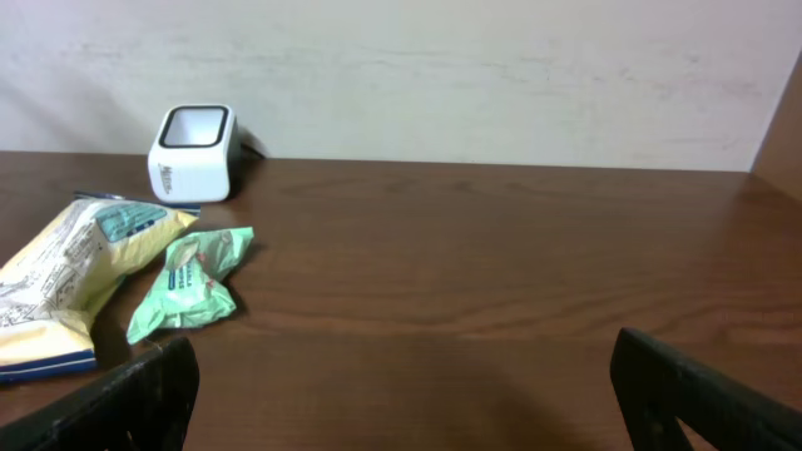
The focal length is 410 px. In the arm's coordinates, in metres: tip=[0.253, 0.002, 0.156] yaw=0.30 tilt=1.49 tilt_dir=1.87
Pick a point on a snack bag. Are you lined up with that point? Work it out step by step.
Snack bag: pixel (188, 301)
Where the gripper would land, going straight down: below the picture
Error right in the picture: about -0.154 m
Error up in the picture: about 0.170 m
Picture right, in the arm's axes = (cos(yaw), sin(yaw)) = (cos(0.30), sin(0.30)) = (0.955, 0.296)
Picture up, in the arm's axes = (-sin(yaw), cos(yaw)) = (-0.296, 0.955)
Move = error right * picture right + error up * picture up = -0.154 * (0.955, 0.296) + 0.170 * (-0.296, 0.955) = (-0.197, 0.117) m
New position = tip + move = (0.253, 0.002) + (-0.197, 0.117) = (0.056, 0.119) m
Distance to move = sqrt((-0.197)^2 + 0.117^2) = 0.229 m
Lined up (within 0.02 m)? 0.229 >= 0.02, so no
